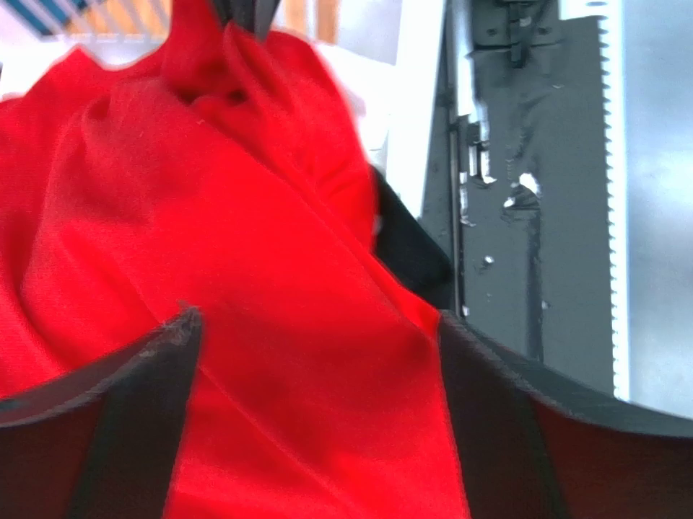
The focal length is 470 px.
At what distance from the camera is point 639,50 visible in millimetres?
384

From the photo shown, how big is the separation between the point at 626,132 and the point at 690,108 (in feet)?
0.180

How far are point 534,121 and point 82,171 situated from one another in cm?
33.1

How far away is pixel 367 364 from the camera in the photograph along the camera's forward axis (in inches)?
5.94

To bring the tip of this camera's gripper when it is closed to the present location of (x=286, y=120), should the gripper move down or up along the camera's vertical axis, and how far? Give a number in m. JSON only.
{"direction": "up", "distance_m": 0.070}

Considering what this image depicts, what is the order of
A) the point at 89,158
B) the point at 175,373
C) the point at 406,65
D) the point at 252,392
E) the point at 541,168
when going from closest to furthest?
the point at 175,373 → the point at 252,392 → the point at 89,158 → the point at 406,65 → the point at 541,168

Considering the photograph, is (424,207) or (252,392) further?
(424,207)

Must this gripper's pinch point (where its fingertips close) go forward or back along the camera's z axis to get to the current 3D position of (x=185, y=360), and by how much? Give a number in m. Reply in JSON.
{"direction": "back", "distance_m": 0.024}

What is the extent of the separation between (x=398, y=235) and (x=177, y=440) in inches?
4.33

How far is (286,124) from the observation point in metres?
0.168

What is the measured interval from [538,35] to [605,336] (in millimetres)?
245

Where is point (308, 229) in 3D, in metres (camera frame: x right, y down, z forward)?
(-0.012, -0.009, 0.149)

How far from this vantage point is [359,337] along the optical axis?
0.150 meters

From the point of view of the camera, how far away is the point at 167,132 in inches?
6.36

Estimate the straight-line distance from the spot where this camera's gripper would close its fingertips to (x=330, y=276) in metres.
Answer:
0.015

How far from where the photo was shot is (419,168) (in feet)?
0.754

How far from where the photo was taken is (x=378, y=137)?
0.758ft

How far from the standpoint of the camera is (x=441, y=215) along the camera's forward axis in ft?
1.258

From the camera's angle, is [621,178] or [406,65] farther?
[621,178]

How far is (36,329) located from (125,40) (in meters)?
0.256

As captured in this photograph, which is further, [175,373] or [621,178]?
[621,178]

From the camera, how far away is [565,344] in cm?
37.6

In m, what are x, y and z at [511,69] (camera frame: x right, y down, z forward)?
(0.130, -0.151, 0.380)

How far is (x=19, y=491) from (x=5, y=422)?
1.1 cm

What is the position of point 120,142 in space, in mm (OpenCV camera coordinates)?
(-84, -43, 169)

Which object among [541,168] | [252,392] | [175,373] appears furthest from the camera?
[541,168]

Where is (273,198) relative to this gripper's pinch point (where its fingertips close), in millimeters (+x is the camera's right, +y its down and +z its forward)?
(-15, -40, 1)
